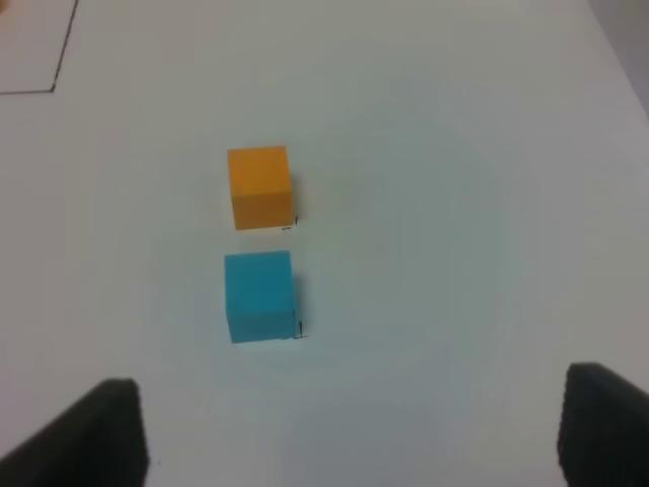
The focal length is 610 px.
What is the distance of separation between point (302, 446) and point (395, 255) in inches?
5.67

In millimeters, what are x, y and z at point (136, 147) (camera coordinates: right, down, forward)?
(-141, -75, 466)

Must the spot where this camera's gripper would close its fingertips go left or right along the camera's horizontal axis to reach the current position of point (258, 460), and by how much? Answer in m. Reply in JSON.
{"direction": "left", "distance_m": 0.040}

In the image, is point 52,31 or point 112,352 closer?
point 112,352

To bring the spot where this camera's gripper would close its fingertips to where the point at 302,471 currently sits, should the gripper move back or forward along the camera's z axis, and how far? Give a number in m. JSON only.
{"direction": "forward", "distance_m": 0.216}

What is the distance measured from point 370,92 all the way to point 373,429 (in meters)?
0.281

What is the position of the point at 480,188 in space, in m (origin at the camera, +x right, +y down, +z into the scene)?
(0.117, -0.044, 0.454)

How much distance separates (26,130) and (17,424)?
0.766 ft

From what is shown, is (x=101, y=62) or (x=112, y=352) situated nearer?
(x=112, y=352)

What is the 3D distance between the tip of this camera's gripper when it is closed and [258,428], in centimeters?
24.4

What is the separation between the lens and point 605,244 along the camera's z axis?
0.427 metres

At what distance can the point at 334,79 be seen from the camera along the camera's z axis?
0.516 metres

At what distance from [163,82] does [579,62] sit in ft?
1.167

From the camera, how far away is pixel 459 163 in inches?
18.39

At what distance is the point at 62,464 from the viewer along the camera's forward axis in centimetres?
9.3

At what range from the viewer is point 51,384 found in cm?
36.0

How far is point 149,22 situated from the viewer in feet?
1.802

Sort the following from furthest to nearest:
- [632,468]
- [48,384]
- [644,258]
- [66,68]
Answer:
1. [66,68]
2. [644,258]
3. [48,384]
4. [632,468]

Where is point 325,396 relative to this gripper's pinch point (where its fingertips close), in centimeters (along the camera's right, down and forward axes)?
(-0.3, 5.7, 24.1)

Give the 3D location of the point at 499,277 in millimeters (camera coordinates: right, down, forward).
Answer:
(118, 20, 410)

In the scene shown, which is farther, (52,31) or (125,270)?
(52,31)

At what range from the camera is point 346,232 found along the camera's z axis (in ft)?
1.405

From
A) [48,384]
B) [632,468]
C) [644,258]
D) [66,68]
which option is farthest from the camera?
[66,68]

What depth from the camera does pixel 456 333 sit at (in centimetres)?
38.6

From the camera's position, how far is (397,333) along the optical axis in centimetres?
38.5

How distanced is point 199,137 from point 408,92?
0.577ft

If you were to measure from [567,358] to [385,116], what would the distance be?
23.1 centimetres
